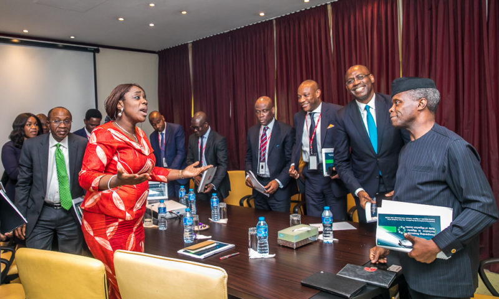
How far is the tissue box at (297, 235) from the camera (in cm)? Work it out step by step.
Endpoints: (277, 242), (318, 228)
Physical size ≈ 28.2 cm
Apparent size = √((318 − 277)² + (242 − 228)²) = 43 px
Focal length ≈ 370 px
Distance from the camera = focal length × physical size / apparent size = 370 × 28.2 / 43 = 242.7 cm
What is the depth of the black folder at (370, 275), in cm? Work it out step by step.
Endpoints: (343, 267), (393, 281)
Physical size ≈ 26.5 cm
Apparent size = √((393 − 343)² + (281 − 267)²) = 52 px
Distance from the camera = focal length × physical size / apparent size = 370 × 26.5 / 52 = 188.6 cm
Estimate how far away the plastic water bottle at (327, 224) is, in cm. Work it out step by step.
Endpoints: (326, 205), (328, 243)
Physical size ≈ 25.2 cm
Apparent size = √((328 − 326)² + (243 − 205)²) = 38 px
Distance from the camera = focal length × physical size / apparent size = 370 × 25.2 / 38 = 245.4 cm
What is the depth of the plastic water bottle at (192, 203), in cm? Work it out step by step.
Endpoints: (191, 188), (192, 214)
Physical size ≈ 24.7 cm
Apparent size = √((192 − 191)² + (214 − 188)²) = 26 px
Distance from the camera = focal length × physical size / apparent size = 370 × 24.7 / 26 = 351.5 cm
